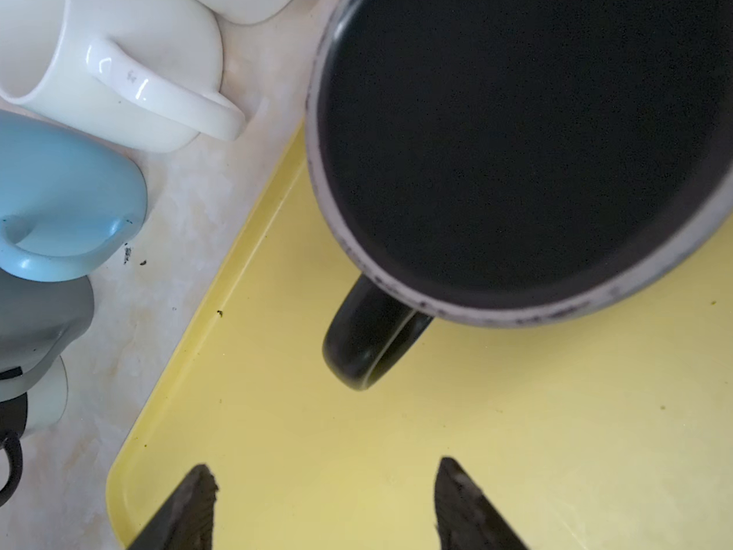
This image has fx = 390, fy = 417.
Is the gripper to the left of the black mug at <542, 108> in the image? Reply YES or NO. YES
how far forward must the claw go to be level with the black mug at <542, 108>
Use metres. approximately 0.013 m
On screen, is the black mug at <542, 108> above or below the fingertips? above
